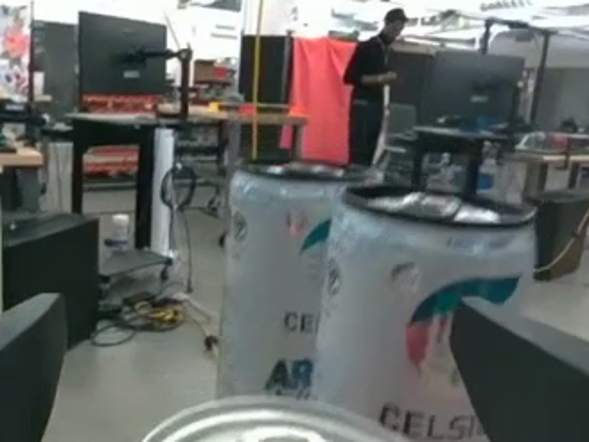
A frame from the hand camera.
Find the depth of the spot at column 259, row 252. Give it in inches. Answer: The camera is 8.6 inches from the spot at column 259, row 252.
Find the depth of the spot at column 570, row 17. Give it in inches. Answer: The camera is 191.7 inches from the spot at column 570, row 17.
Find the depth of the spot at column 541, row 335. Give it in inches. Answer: The camera is 3.6 inches from the spot at column 541, row 335.
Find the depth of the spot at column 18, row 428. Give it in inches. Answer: The camera is 3.1 inches from the spot at column 18, row 428.
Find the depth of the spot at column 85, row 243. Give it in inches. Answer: The camera is 93.7 inches from the spot at column 85, row 243.
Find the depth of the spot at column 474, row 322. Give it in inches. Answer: The camera is 4.1 inches from the spot at column 474, row 322.
